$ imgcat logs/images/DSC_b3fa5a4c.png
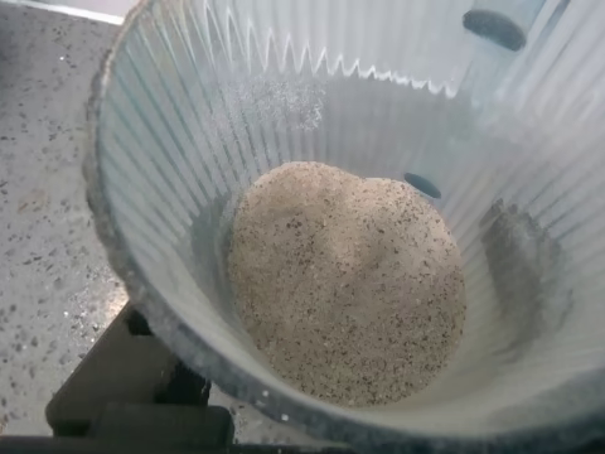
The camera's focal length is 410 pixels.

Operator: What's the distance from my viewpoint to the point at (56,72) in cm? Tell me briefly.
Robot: Close to 24.9 cm.
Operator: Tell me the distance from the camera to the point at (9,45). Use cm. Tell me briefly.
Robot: 25.5 cm, roughly.
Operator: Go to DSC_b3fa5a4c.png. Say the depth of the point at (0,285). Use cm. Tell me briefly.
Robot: Around 18.4 cm.
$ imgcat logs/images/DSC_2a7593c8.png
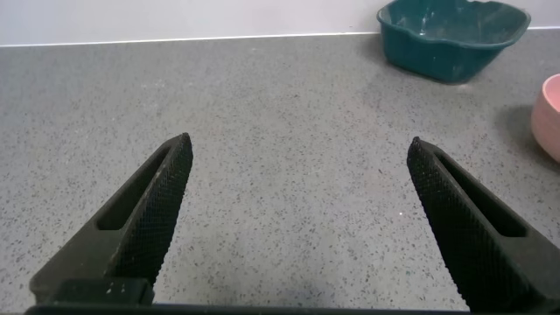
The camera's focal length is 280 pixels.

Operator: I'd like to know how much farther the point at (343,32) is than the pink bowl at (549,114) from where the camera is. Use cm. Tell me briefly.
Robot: Just about 30.1 cm.
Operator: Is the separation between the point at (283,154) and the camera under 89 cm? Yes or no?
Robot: Yes
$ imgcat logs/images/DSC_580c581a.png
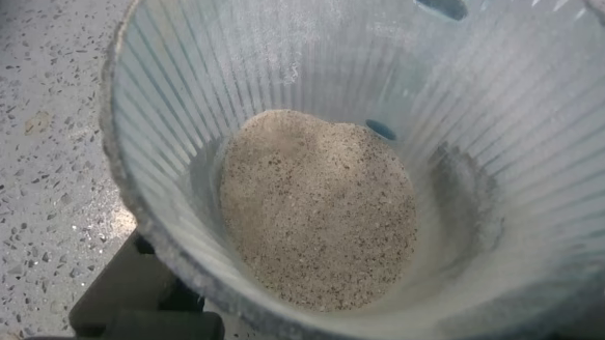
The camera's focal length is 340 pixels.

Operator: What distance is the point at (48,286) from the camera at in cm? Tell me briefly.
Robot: 13.5 cm, roughly.
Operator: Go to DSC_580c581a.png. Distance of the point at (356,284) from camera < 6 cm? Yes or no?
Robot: No
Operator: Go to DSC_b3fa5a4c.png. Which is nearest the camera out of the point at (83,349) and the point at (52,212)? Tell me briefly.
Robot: The nearer one is the point at (83,349).
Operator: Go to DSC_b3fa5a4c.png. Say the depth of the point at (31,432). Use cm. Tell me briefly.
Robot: I'd say 15.9 cm.
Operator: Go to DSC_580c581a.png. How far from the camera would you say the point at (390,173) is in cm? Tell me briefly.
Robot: 15.4 cm, roughly.
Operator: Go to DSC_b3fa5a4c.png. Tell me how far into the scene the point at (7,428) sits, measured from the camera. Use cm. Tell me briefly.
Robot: Depth: 15.9 cm.
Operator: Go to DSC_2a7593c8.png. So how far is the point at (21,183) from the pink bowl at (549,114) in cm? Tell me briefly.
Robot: Best guess: 62.3 cm.
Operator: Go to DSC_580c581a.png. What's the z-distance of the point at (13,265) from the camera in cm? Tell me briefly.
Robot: 13.8 cm or so.
